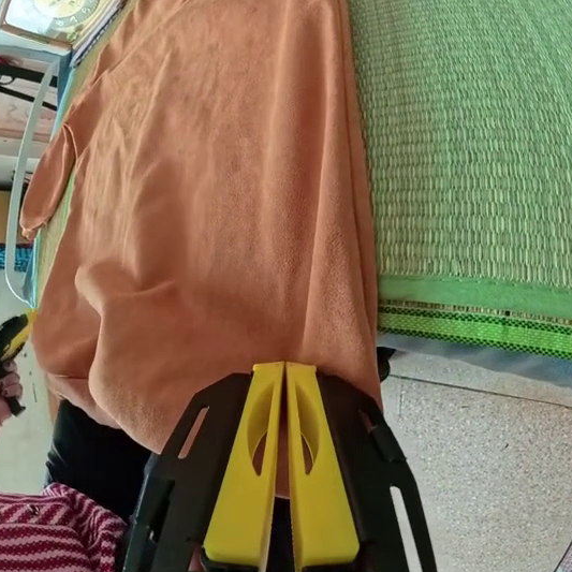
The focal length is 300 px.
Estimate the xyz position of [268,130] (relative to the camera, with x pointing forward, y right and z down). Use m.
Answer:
(0.185, -0.010, -0.101)

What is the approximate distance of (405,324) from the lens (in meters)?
0.13

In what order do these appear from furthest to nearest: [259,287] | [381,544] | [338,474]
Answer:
[259,287] > [338,474] > [381,544]

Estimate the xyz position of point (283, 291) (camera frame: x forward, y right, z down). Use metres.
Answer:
(0.157, -0.001, 0.003)

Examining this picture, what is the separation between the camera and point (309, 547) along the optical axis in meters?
0.05

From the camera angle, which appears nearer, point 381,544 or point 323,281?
point 381,544

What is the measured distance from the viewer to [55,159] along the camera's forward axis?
18.90 inches

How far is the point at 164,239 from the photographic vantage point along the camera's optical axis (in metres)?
0.23

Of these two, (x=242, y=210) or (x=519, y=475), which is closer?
(x=242, y=210)

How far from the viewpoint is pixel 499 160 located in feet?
0.36

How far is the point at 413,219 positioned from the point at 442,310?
42 mm

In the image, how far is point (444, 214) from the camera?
4.83 inches

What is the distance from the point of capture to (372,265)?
0.433 feet

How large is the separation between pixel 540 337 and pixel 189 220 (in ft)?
0.73

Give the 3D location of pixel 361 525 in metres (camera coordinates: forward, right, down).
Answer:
(0.052, 0.018, 0.053)

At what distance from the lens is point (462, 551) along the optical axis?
388 mm

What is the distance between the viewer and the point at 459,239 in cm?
11.7

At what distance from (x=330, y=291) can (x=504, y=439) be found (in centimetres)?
53.9

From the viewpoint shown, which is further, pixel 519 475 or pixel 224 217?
pixel 519 475

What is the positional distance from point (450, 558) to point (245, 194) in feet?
2.47

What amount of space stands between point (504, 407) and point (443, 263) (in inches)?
19.44

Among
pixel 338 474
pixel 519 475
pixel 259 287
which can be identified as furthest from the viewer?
pixel 519 475

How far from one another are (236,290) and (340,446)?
0.12 metres
